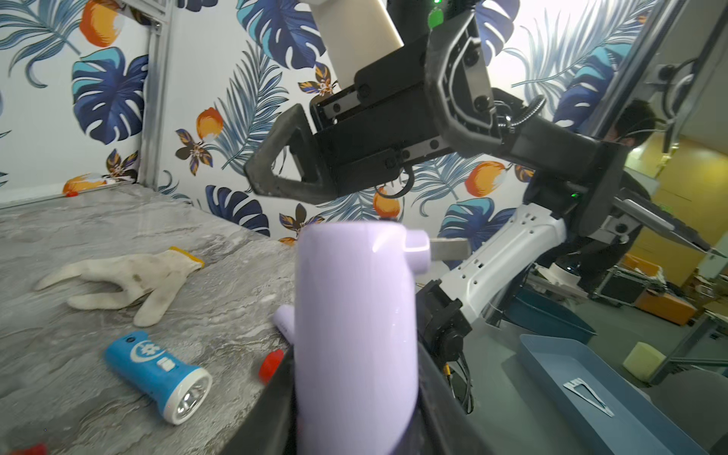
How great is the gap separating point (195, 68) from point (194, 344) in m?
0.640

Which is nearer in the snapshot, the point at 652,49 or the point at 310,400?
the point at 310,400

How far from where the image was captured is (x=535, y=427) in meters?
0.416

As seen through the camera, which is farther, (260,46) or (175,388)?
(260,46)

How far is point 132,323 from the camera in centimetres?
33.9

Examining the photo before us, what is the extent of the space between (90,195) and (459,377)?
2.698 ft

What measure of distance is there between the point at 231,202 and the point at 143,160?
262 mm

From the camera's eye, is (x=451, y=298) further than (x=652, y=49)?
No

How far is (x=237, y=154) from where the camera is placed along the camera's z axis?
0.702 metres

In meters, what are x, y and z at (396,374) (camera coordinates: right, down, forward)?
(0.010, 0.039, 0.066)

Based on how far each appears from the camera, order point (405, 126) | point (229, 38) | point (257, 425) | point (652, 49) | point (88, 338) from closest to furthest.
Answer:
point (257, 425)
point (405, 126)
point (88, 338)
point (652, 49)
point (229, 38)

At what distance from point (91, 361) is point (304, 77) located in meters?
0.604

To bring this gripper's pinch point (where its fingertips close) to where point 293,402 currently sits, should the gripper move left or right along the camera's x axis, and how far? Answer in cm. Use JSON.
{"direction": "left", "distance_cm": 1.9}

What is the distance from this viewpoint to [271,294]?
485 mm

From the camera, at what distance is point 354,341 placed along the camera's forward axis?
0.065 meters

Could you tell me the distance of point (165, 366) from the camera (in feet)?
0.897

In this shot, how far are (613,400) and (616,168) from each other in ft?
1.576

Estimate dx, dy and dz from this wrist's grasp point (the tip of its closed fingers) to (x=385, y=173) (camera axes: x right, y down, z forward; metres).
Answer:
(0.019, -0.079, 0.092)

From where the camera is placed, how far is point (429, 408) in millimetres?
68

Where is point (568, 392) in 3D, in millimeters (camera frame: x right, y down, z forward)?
(408, 324, 494)

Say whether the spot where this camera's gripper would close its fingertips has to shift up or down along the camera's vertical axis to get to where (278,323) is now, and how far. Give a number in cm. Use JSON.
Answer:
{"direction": "down", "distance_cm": 11.2}

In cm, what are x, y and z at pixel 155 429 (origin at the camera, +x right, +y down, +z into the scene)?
(-20.5, 20.2, 25.6)

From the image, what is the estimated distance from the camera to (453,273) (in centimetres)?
40.0

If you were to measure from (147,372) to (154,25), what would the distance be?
0.736 m

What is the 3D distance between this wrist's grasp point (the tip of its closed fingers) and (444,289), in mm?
326

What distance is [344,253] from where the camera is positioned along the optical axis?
2.67 inches

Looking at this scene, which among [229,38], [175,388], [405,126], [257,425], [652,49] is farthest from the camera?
[229,38]
